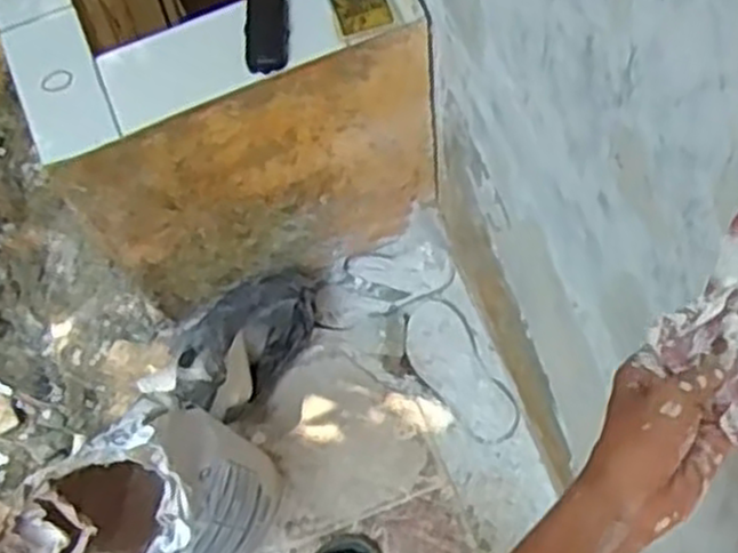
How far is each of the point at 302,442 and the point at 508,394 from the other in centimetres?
36.7

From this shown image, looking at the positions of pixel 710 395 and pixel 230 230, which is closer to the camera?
pixel 710 395

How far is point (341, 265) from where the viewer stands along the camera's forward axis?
1.622 meters

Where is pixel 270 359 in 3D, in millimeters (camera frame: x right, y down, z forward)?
(-173, 146, 1568)

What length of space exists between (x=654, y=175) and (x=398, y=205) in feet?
2.949

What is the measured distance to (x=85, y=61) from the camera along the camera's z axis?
45.04 inches

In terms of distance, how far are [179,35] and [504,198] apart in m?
0.461

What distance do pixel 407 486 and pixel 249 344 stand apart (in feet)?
1.190

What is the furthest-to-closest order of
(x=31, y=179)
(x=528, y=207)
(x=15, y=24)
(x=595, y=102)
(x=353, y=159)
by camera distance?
(x=31, y=179), (x=353, y=159), (x=15, y=24), (x=528, y=207), (x=595, y=102)

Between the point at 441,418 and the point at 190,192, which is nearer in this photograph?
the point at 190,192

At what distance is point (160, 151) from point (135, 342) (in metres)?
0.619

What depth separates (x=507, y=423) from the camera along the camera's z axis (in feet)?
4.859

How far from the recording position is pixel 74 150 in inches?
43.32

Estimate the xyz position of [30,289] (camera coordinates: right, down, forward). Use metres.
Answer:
(-0.665, 0.026, 1.784)

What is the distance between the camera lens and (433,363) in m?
1.563

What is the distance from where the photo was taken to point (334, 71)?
114.4 centimetres

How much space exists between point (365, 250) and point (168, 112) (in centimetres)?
58.4

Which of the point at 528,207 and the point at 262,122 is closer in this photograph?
the point at 528,207

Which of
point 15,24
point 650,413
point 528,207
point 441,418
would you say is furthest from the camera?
point 441,418

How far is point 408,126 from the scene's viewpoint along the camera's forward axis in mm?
1327

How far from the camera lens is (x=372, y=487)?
1.503 m

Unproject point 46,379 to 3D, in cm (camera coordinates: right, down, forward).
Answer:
(-62.4, 20.1, 175.2)

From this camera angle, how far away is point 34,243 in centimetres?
180.4
